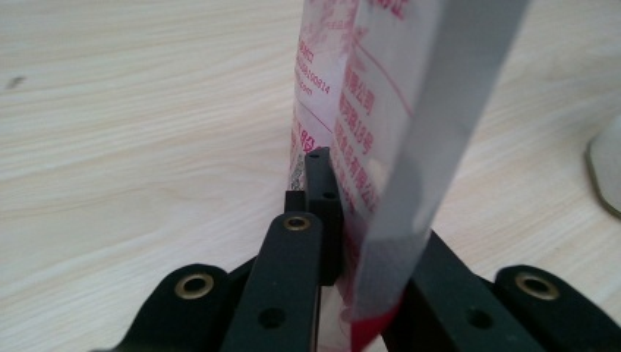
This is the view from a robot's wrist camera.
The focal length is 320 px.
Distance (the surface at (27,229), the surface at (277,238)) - 14.4 centimeters
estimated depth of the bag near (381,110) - 5.7 centimeters
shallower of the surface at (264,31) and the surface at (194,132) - The surface at (194,132)
